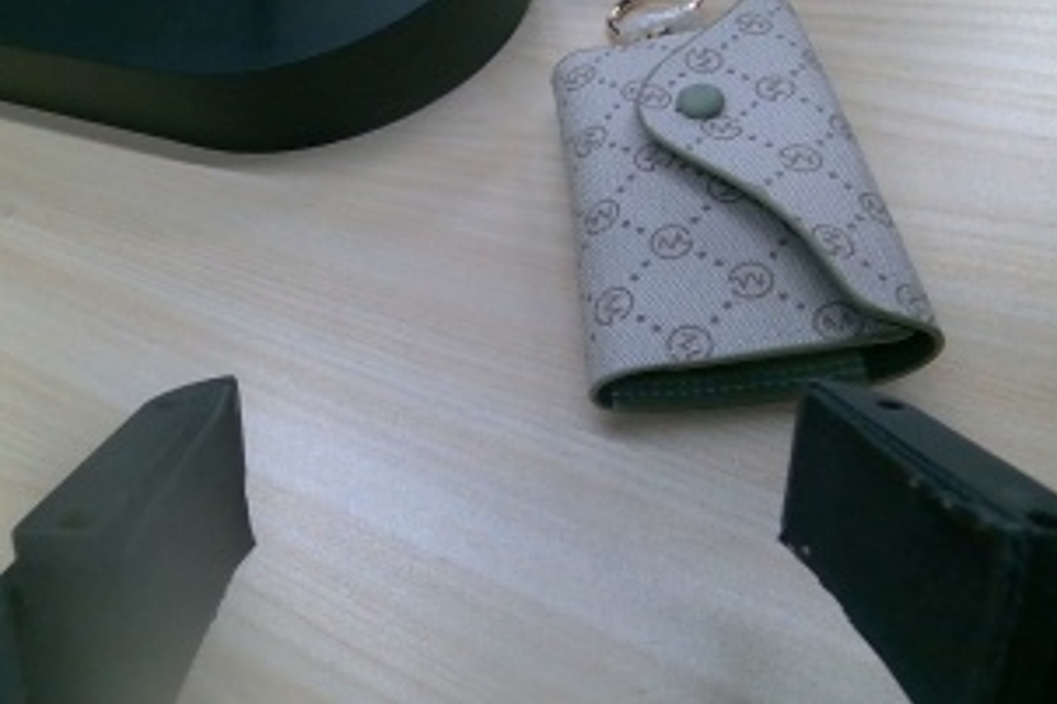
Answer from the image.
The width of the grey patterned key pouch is 2.4 in.
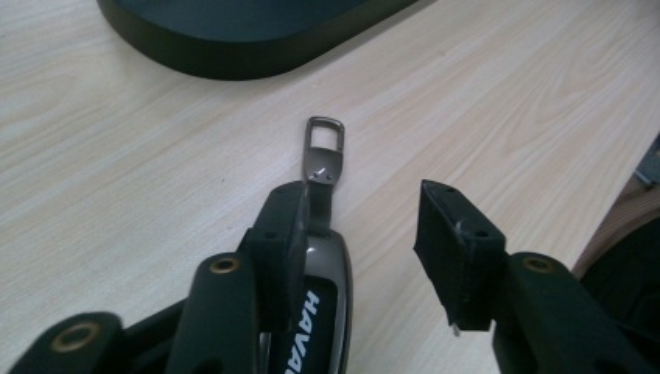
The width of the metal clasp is 0.7 in.
